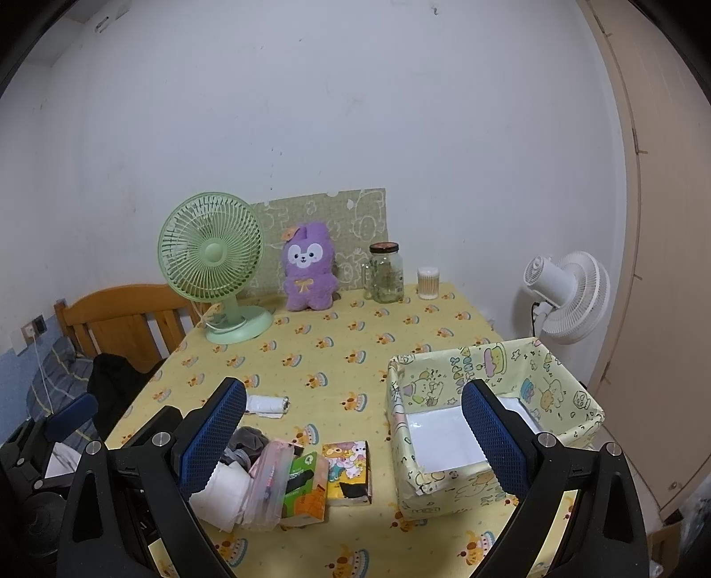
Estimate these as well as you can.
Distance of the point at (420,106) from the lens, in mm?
587
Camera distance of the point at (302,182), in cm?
66.3
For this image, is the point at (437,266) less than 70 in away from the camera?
Yes
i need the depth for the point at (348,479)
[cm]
23.2
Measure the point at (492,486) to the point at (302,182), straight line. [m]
0.725
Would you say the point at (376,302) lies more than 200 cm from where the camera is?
No
